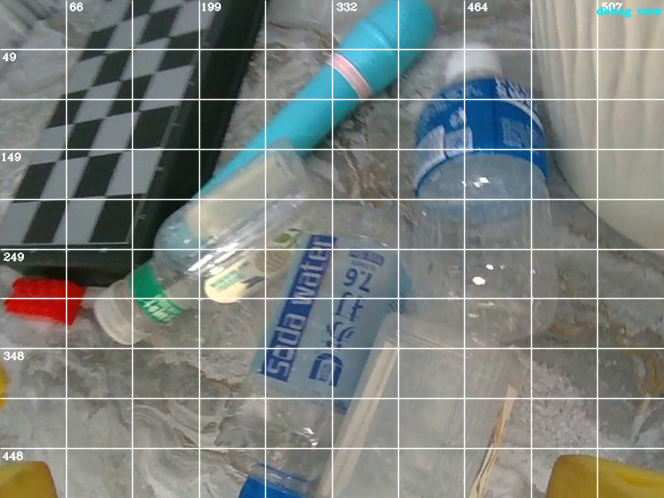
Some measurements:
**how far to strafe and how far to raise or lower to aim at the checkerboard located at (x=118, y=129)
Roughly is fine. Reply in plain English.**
6 in left and 1 in up to line up with the checkerboard located at (x=118, y=129).

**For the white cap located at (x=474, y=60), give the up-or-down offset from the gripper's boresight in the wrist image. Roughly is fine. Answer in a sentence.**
You need 3 in up.

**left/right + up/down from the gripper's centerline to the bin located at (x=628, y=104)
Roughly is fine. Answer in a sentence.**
The offset is 4 in right and 2 in up.

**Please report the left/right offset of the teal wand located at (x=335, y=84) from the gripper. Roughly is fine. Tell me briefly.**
Should be 1 in right.

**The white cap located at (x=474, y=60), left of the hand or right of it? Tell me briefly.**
Easy: right.

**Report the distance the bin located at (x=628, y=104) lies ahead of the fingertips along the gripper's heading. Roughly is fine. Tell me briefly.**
Roughly 4 in.

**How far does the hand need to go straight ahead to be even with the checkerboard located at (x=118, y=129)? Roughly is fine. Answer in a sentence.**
It's 14 in.

